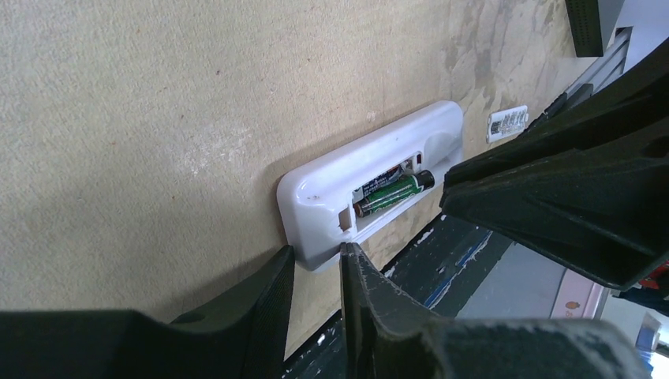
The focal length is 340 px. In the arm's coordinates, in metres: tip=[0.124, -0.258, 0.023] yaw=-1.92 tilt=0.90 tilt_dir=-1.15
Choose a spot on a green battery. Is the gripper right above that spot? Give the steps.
Green battery: at (412, 185)
Going straight down, the gripper lands at: (321, 248)
Gap right in the picture ≈ 0.054 m
Gap up in the picture ≈ 0.021 m
Picture right, in the arm's axes = (cos(yaw), sin(yaw)) = (cos(-1.92), sin(-1.92)) = (-0.342, -0.940)
Picture up, in the arm's axes = (-sin(yaw), cos(yaw)) = (0.940, -0.342)
Move = gap right × picture right + gap up × picture up = 0.054 × (-0.342, -0.940) + 0.021 × (0.940, -0.342) = (0.001, -0.058) m
Target = tip + move = (0.124, -0.258) + (0.001, -0.058) = (0.125, -0.316) m
Distance to move = √(0.001² + (-0.058)²) = 0.058 m
Lined up (within 0.02 m)? 0.058 ≥ 0.02, so no
